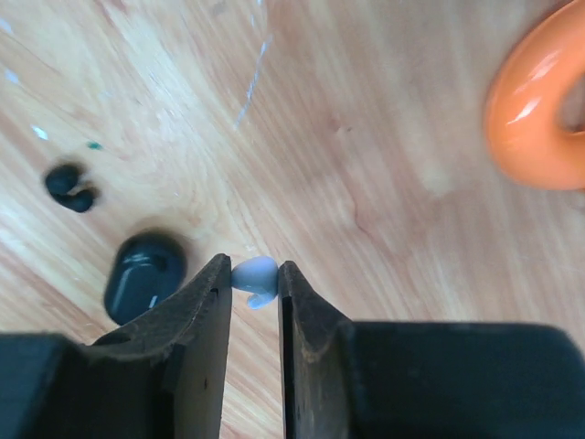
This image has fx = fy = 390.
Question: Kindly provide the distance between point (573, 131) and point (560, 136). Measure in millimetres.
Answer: 18 millimeters.

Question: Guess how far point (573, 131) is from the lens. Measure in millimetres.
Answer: 202 millimeters.

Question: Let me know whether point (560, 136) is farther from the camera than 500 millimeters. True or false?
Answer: False.

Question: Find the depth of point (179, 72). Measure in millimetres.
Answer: 172 millimeters.

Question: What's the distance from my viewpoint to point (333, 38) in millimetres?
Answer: 170 millimeters.

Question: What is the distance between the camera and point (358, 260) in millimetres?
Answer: 237 millimeters.

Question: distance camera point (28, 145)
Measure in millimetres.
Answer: 183 millimeters.

